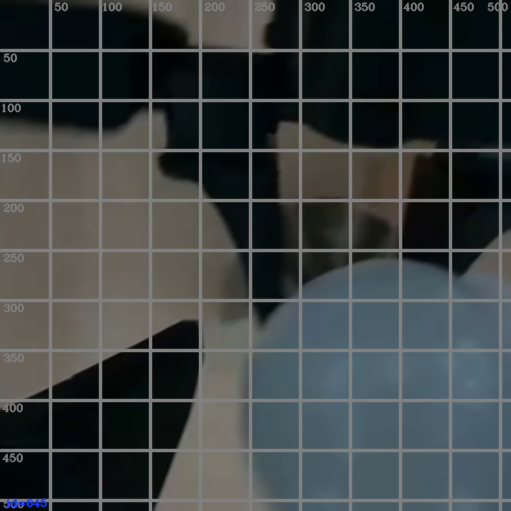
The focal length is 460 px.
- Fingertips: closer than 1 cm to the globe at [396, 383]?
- No
